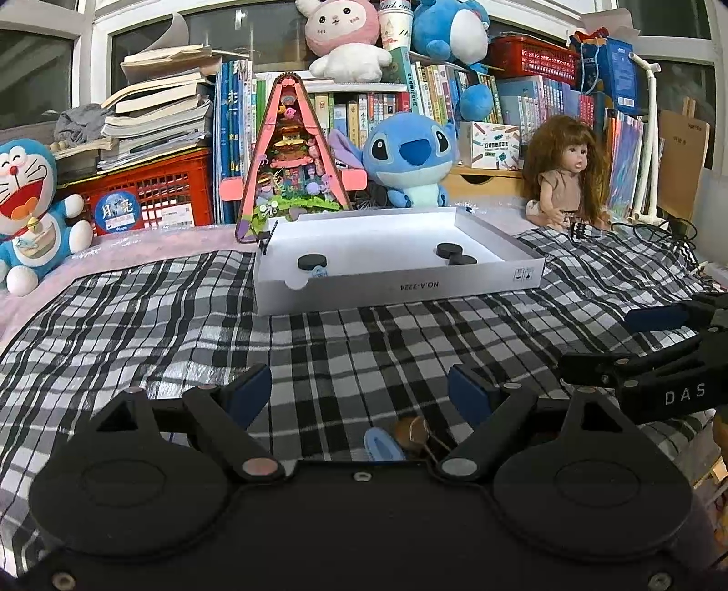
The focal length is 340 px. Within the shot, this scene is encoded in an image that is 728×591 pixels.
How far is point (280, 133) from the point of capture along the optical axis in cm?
46.5

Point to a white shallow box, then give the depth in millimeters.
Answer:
(401, 287), 309 millimeters

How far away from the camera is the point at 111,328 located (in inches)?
10.65

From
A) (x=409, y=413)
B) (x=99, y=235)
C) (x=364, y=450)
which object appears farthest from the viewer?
(x=99, y=235)

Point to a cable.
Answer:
(659,232)

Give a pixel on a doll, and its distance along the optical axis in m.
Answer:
(568,174), 0.553 m

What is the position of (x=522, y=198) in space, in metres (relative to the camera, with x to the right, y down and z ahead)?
(0.342, -0.187, 0.651)

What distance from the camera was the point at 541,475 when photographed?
5.1 centimetres

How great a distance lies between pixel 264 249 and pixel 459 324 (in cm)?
24.1

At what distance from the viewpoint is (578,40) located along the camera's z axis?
0.582 metres

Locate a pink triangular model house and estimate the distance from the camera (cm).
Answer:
[291,159], 47.2 cm

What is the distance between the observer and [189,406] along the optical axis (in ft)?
0.258

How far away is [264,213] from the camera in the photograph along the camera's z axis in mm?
487

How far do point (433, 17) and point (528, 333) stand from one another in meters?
0.639

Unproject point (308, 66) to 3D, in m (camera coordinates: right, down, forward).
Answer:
(-0.137, -0.568, 0.736)

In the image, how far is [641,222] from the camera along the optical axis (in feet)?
2.052

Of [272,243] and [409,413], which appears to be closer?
[409,413]

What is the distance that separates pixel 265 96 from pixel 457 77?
0.395 m

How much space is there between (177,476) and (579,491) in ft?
0.248

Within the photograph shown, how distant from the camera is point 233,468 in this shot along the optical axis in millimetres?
57

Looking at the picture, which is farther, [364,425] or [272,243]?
[272,243]
